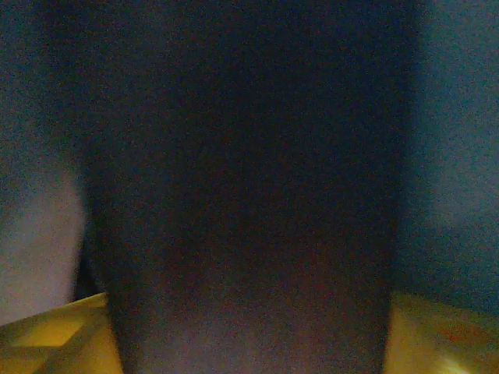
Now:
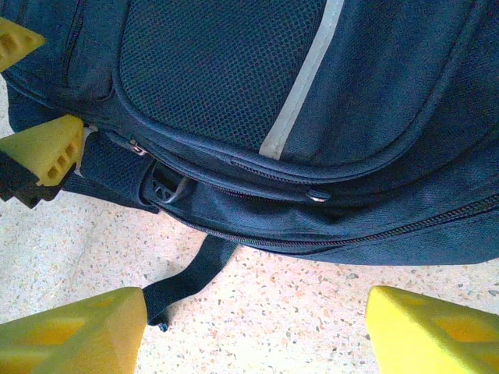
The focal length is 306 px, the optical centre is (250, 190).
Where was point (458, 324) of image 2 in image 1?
on the gripper
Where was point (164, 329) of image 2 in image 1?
out of view
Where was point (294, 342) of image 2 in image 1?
out of view
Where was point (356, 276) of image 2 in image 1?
out of view
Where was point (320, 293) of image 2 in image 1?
out of view
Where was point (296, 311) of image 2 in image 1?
out of view
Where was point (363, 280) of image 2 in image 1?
out of view
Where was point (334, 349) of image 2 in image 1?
out of view
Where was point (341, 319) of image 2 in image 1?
out of view
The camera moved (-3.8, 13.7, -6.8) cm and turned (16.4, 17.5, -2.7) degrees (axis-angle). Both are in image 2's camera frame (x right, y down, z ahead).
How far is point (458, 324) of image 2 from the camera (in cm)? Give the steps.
Match in image 1: it moves with the camera, so can't triangulate
Estimated depth ≈ 7.0 cm
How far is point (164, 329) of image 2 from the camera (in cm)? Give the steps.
Match in image 1: out of view, so can't triangulate
Estimated depth ≈ 24.3 cm
